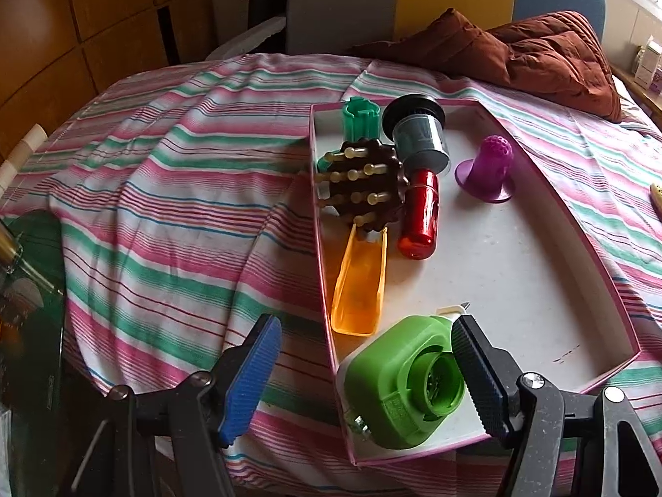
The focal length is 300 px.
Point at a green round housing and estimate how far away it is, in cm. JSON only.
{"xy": [401, 381], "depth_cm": 10.4}
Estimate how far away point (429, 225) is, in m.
0.196
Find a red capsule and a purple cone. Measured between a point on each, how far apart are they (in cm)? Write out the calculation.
Red capsule: pixel (420, 214), depth ≈ 19.9 cm
Purple cone: pixel (488, 172), depth ≈ 23.7 cm
Offset in the image plane ≈ 7.9 cm
Depth offset = 23.7 - 19.9 = 3.8 cm
Distance = sqrt(offset in the image plane^2 + depth offset^2) = sqrt(7.9^2 + 3.8^2) = 8.8 cm
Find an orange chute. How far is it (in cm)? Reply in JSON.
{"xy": [361, 283], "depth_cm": 17.3}
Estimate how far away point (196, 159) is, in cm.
28.3
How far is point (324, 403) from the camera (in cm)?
14.6
